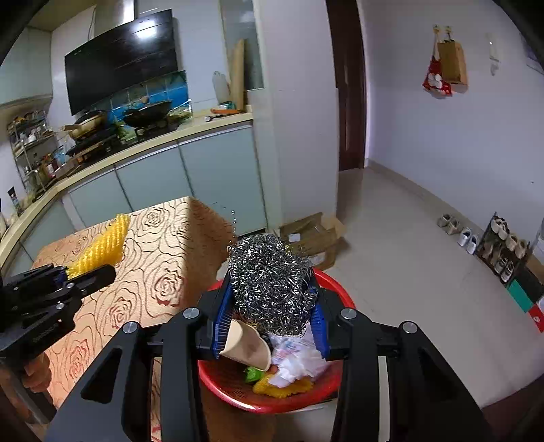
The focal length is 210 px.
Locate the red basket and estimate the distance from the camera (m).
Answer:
(306,401), 0.146 m

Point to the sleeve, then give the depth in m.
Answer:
[102,245], 0.141 m

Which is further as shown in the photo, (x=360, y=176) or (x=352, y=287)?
(x=360, y=176)

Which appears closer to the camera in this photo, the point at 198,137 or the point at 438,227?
the point at 198,137

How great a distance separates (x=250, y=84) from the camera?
845 millimetres

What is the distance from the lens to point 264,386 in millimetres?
228

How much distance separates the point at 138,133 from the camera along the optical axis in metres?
1.01

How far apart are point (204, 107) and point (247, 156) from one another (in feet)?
2.11

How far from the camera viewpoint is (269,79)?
2.119 feet

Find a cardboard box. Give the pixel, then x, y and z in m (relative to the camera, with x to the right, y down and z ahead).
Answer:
(316, 235), at (0.224, 0.057, 1.001)

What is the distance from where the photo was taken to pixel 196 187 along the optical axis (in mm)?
1053

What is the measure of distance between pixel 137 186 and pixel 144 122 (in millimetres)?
386

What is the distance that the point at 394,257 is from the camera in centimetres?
109.7

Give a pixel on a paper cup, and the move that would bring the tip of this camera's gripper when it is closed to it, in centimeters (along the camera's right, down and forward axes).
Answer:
(248,347), offset (-3.0, 12.5, 10.9)

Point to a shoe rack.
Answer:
(499, 245)

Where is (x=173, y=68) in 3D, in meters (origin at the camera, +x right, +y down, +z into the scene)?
(-0.628, -1.004, 0.971)

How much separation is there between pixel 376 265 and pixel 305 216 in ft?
1.67

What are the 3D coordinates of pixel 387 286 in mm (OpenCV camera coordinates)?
(623, 333, 954)

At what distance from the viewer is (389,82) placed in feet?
4.49

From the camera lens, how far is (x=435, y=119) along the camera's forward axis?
3.693 ft

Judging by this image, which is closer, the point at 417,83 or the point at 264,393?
the point at 264,393

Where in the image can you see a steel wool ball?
[268, 279]

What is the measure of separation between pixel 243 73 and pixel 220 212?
30.69 inches
